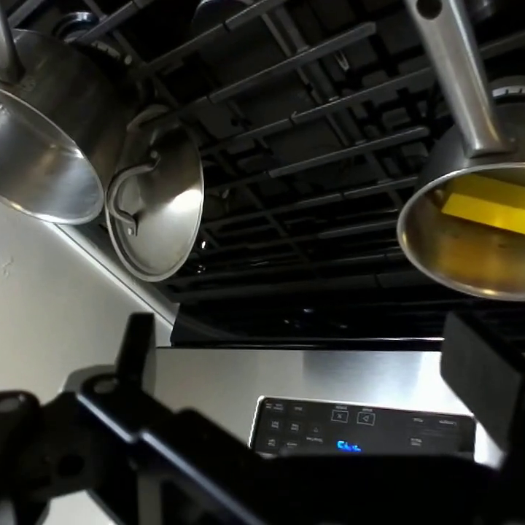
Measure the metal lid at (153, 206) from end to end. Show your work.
Actual size ≈ 16.1 cm
Endpoints: (145, 280), (163, 130)
Apparent size = √((163 - 145)² + (280 - 130)²) = 151 px
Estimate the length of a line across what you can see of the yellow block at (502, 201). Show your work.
Actual size ≈ 3.7 cm
Endpoints: (496, 227), (507, 182)
Apparent size = √((507 - 496)² + (227 - 182)²) = 46 px
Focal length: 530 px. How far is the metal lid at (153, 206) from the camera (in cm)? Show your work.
Depth = focal length × actual size / apparent size = 530 × 16.1 / 151 = 56.5 cm
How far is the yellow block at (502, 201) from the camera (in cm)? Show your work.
Depth = focal length × actual size / apparent size = 530 × 3.7 / 46 = 42.6 cm
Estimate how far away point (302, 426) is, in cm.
61.1
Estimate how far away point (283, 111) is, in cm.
47.2
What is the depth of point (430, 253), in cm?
45.6
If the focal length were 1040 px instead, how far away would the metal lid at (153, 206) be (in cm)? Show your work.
Depth = focal length × actual size / apparent size = 1040 × 16.1 / 151 = 110.9 cm
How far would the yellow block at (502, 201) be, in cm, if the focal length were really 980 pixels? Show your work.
Depth = focal length × actual size / apparent size = 980 × 3.7 / 46 = 78.8 cm
